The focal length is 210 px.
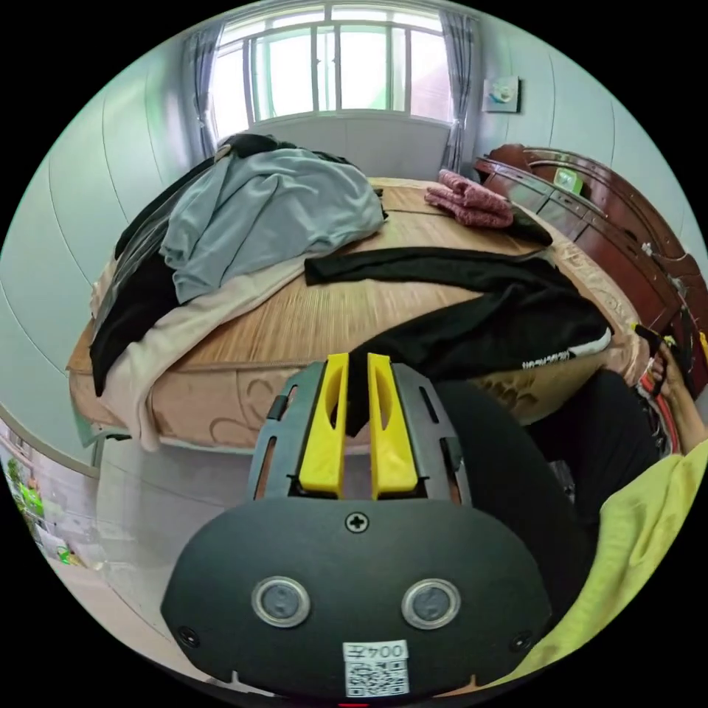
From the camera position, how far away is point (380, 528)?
0.044 metres

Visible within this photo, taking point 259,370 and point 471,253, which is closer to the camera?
point 259,370

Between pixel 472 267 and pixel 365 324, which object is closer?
pixel 365 324

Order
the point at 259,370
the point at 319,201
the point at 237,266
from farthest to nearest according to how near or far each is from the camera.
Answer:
1. the point at 319,201
2. the point at 237,266
3. the point at 259,370

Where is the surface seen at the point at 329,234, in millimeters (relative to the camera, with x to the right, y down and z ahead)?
(-71, -328, 483)

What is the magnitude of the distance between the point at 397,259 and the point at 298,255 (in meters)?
0.258

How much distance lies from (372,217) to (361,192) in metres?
0.121

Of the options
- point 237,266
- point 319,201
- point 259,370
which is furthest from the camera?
point 319,201

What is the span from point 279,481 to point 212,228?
0.571 m

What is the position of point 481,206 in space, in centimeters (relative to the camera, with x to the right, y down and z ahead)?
(51.5, -63.3, 61.6)

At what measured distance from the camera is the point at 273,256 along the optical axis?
0.458 meters

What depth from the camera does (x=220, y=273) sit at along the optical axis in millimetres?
389

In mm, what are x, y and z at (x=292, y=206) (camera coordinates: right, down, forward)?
(-173, -418, 456)

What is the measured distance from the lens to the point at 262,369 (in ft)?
1.011

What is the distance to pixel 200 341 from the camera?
1.101ft

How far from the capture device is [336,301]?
40.3cm

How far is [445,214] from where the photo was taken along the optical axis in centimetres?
76.7

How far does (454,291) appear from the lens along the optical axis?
42.0 centimetres

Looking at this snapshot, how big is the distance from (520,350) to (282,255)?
57.9cm

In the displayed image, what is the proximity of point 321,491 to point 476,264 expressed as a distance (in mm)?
656

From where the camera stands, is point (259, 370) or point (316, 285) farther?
point (316, 285)

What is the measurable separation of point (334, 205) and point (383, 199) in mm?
517

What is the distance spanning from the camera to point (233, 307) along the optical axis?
359 millimetres
